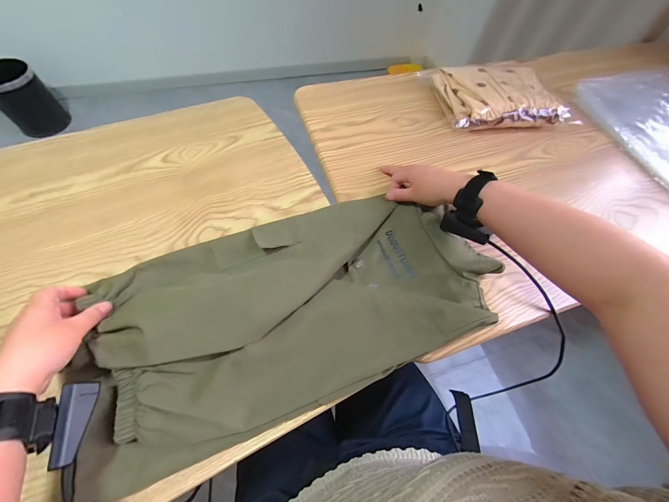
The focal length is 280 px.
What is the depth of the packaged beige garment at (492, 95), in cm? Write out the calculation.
Opposite edges: (441, 106), (559, 98)
Actual size ≈ 25.4 cm
Size in the image = √((559 - 441)² + (106 - 98)²) = 118 px
Distance from the camera = focal length × actual size / size in the image = 280 × 25.4 / 118 = 60.3 cm
